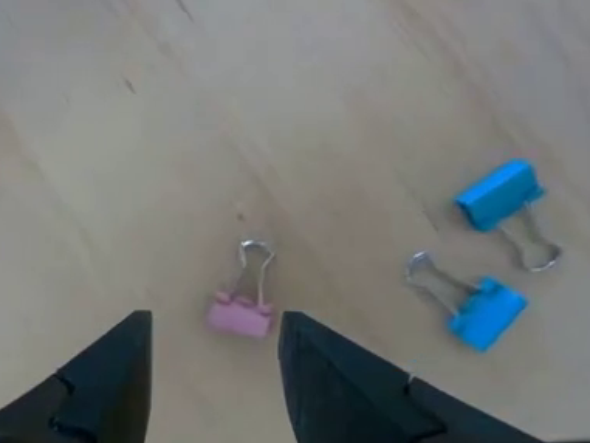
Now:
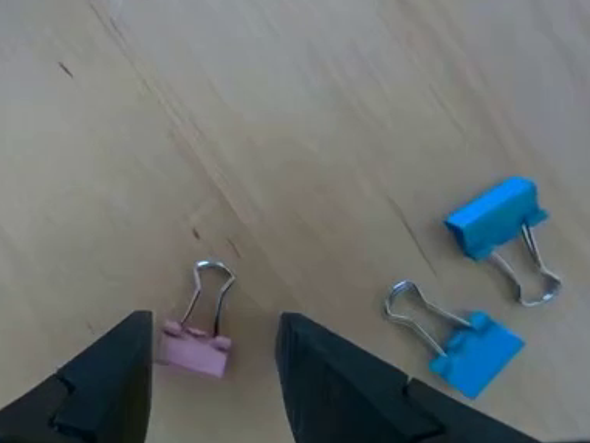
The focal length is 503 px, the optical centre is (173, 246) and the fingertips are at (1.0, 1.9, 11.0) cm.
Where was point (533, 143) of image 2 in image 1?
[532, 130]
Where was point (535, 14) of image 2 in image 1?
[529, 21]
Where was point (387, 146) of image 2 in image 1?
[403, 138]
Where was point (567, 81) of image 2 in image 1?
[561, 76]
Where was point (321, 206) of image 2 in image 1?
[347, 191]
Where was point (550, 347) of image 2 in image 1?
[555, 306]
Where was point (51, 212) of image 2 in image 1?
[120, 205]
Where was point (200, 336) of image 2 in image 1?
[246, 304]
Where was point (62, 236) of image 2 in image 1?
[129, 224]
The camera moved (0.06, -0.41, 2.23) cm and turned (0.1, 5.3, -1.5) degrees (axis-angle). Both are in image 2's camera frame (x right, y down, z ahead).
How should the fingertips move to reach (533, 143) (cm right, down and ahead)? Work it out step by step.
In image 1: (532, 130)
Lens distortion: small
Corrected for the turn = (532, 130) rotated by (-0.1, -5.3, 1.5) degrees = (468, 146)
Shift in x = 468 - 533 = -65 px
Pixels from centre = 468 - 173 = 295 px
Depth = (focal length * move right - pixels from centre * move ahead) / shift = (503 * 0.06 - 295 * 2.23) / (-65) = (30.18 - 657.85) / (-65) = -627.67 / (-65) = 9.7 cm
Right of the camera = (x - centre x) * depth / focal length = (533 - 173) * 9.7 / 503 = 6.9 cm
Down from the camera = (y - centre y) * depth / focal length = (143 - 246) * 9.7 / 503 = -2.0 cm
From the fingertips = (right, down, depth) - fingertips = (6.9, -2.0, 9.7) - (1.0, 1.9, 11.0) = (5.9, -3.9, -1.3) cm
Is that point where the fingertips would close? no
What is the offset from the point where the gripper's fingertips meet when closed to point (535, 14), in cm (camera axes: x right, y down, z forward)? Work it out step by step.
In image 1: (529, 21)
Lens distortion: small
Corrected for the turn = (529, 21) rotated by (-0.1, -5.3, 1.5) degrees = (468, 43)
Shift in x = 468 - 535 = -67 px
Pixels from centre = 468 - 173 = 295 px
Depth = (focal length * move right - pixels from centre * move ahead) / shift = (503 * 0.06 - 295 * 2.23) / (-67) = (30.18 - 657.85) / (-67) = -627.67 / (-67) = 9.4 cm
Right of the camera = (x - centre x) * depth / focal length = (535 - 173) * 9.4 / 503 = 6.8 cm
Down from the camera = (y - centre y) * depth / focal length = (14 - 246) * 9.4 / 503 = -4.3 cm
From the fingertips = (right, down, depth) - fingertips = (6.8, -4.3, 9.4) - (1.0, 1.9, 11.0) = (5.8, -6.2, -1.6) cm
Is that point where the fingertips would close? no
